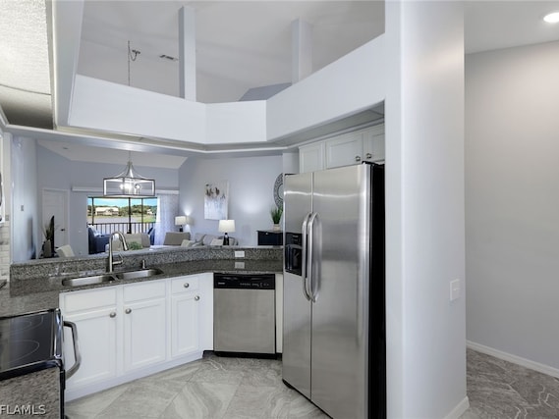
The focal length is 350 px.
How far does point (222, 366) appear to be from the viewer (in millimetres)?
3247

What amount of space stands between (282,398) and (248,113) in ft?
8.26

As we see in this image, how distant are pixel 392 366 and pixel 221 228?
5.67m

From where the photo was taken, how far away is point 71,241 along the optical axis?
336 inches

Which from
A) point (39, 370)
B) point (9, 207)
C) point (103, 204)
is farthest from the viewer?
point (103, 204)

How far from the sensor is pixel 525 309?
10.4ft

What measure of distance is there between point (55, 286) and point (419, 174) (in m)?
2.79

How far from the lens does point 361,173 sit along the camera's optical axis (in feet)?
7.16

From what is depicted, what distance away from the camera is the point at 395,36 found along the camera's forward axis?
204 centimetres

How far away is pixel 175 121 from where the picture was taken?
11.2 ft

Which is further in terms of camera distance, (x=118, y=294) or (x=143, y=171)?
(x=143, y=171)

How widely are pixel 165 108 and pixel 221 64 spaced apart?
162 cm

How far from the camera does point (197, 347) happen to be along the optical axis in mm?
3359

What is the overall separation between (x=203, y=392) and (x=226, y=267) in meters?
1.16

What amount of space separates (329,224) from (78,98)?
2.27m

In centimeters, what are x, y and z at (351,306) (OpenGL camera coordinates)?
(46, -62, -224)

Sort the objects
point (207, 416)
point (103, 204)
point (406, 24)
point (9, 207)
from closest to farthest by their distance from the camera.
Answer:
1. point (406, 24)
2. point (207, 416)
3. point (9, 207)
4. point (103, 204)

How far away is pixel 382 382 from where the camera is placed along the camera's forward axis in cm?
223

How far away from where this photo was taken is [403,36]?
6.59 ft

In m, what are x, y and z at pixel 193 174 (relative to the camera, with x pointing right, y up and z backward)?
(-2.31, 0.95, -9.61)

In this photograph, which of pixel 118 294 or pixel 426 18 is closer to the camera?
pixel 426 18

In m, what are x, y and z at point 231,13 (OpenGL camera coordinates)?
(-0.45, 1.85, -3.36)

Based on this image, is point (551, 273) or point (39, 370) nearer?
point (39, 370)
